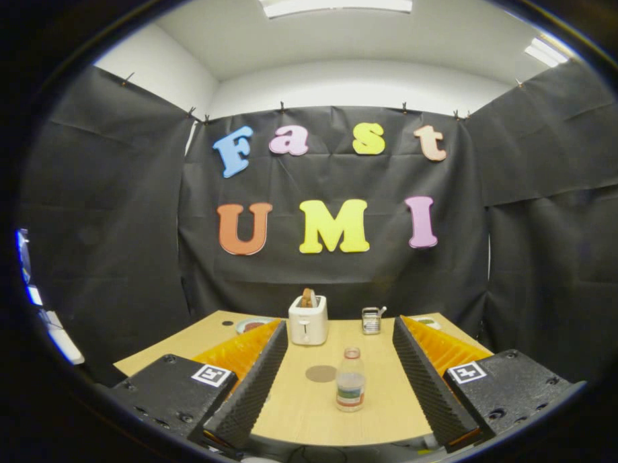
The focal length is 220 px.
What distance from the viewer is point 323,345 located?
0.67 metres

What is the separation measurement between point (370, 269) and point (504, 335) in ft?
2.96

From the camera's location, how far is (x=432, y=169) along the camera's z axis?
1034mm

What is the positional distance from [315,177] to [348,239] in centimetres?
41.4

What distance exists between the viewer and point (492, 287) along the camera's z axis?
0.85 metres

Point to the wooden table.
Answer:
[304,409]

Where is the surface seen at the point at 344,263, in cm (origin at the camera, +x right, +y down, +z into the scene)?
(16.8, 17.7, 103.4)

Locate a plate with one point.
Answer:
[253, 325]

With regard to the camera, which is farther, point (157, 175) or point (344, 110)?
point (344, 110)

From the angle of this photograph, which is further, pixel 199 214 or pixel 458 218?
pixel 199 214

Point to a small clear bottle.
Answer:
(350, 381)

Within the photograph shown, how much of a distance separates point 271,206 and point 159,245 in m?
0.70

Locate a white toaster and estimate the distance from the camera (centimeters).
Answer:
(308, 320), 67.3 centimeters

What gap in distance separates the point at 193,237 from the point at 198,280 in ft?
0.94

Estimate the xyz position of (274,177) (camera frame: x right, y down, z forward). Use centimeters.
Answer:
(-19.4, -34.2, 117.4)

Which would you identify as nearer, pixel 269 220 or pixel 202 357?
pixel 202 357

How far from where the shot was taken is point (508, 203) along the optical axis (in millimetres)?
772

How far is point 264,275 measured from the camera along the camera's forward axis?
42.99 inches

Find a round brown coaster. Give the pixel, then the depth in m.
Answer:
(320, 374), 0.493 m

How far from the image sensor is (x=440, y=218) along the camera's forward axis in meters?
0.99

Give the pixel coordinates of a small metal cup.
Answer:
(370, 320)

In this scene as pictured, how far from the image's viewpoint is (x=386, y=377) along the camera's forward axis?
0.44 m

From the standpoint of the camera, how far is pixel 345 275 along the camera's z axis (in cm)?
102.4
